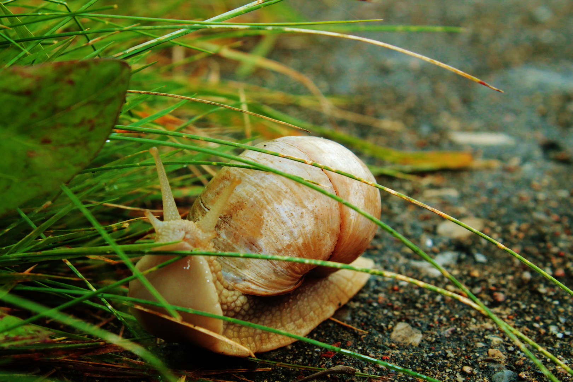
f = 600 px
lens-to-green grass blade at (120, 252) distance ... 0.10 metres
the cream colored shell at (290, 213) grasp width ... 0.04 metres
